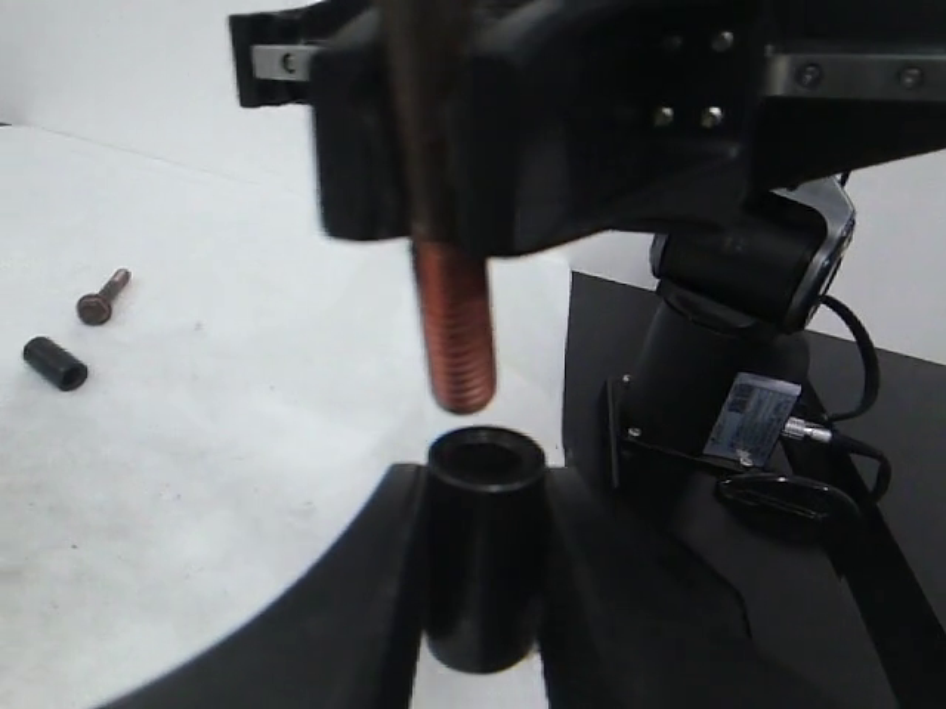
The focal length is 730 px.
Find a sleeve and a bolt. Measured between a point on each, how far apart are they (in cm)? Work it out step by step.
Sleeve: pixel (484, 533), depth ≈ 10.2 cm
Bolt: pixel (453, 327), depth ≈ 8.7 cm
Difference in the image plane ≈ 2.9 cm
Depth difference = 10.2 - 8.7 = 1.5 cm
Straight-line distance = √(difference in the image plane² + depth difference²) = √(2.9² + 1.5²) = 3.3 cm
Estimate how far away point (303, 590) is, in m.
0.08
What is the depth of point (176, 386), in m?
0.42
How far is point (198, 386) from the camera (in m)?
0.42
